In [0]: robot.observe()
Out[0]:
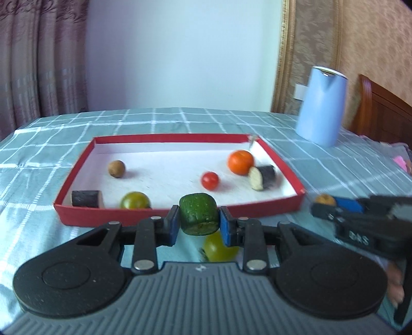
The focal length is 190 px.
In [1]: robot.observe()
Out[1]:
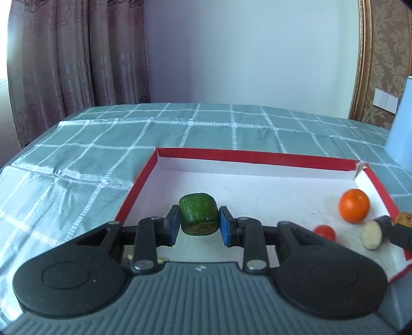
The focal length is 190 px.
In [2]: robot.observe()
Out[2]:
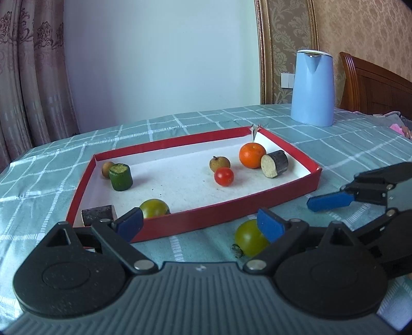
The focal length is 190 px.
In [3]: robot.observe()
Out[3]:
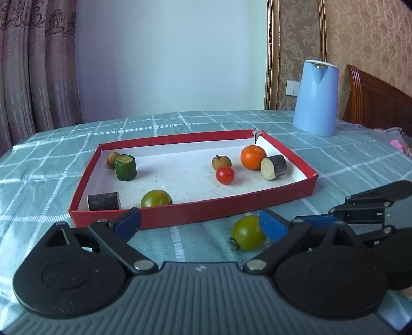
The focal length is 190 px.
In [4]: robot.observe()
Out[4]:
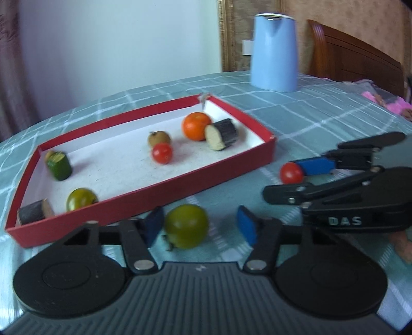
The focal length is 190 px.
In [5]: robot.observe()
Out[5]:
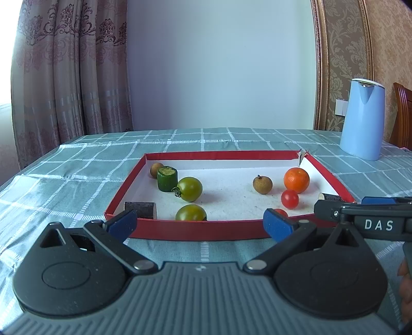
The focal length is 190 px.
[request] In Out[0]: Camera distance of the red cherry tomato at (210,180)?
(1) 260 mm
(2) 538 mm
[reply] (1) 260 mm
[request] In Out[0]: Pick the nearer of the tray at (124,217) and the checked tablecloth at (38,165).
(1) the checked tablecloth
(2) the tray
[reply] (2) the tray
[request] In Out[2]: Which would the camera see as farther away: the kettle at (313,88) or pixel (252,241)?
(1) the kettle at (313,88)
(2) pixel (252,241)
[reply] (1) the kettle at (313,88)
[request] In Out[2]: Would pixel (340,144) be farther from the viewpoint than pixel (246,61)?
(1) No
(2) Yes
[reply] (1) No
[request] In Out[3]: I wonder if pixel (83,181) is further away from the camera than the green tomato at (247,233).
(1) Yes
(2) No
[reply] (1) Yes
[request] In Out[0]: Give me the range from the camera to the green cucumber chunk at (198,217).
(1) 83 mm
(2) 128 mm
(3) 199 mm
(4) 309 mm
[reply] (2) 128 mm
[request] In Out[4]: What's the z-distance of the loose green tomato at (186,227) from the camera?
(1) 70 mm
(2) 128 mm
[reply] (2) 128 mm
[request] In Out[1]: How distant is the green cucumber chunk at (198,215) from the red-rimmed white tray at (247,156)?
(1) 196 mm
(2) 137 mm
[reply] (2) 137 mm
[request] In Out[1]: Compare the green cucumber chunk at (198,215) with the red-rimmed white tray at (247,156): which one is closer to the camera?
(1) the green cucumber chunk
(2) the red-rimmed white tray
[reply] (1) the green cucumber chunk
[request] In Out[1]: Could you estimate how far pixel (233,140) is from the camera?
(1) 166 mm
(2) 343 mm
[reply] (2) 343 mm
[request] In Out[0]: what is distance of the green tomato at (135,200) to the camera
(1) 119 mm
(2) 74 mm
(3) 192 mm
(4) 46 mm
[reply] (3) 192 mm
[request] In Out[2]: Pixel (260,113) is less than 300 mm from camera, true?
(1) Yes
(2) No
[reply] (2) No
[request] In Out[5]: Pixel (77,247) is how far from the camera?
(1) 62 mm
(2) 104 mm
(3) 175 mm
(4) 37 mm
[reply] (1) 62 mm
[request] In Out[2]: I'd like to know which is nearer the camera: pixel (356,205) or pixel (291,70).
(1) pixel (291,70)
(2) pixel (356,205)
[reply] (2) pixel (356,205)
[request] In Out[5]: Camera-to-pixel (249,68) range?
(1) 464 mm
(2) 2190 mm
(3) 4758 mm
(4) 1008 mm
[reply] (4) 1008 mm
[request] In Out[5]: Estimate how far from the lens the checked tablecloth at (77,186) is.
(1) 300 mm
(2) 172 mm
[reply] (1) 300 mm
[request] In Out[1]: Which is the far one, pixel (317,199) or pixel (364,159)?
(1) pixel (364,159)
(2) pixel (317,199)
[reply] (1) pixel (364,159)
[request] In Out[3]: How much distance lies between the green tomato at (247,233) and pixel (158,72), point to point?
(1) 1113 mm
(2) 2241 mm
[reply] (1) 1113 mm
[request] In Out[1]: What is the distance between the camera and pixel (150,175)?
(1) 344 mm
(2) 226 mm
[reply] (2) 226 mm
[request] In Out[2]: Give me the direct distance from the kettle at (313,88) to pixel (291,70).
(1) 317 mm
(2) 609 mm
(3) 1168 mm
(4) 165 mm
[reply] (2) 609 mm
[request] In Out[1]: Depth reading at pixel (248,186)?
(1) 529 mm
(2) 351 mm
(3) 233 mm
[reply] (3) 233 mm
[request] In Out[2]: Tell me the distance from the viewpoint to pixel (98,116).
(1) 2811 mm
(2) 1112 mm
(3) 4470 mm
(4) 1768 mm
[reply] (2) 1112 mm
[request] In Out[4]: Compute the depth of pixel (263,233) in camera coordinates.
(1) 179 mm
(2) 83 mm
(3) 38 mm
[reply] (2) 83 mm
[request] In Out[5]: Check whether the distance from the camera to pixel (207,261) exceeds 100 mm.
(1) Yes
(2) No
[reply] (1) Yes
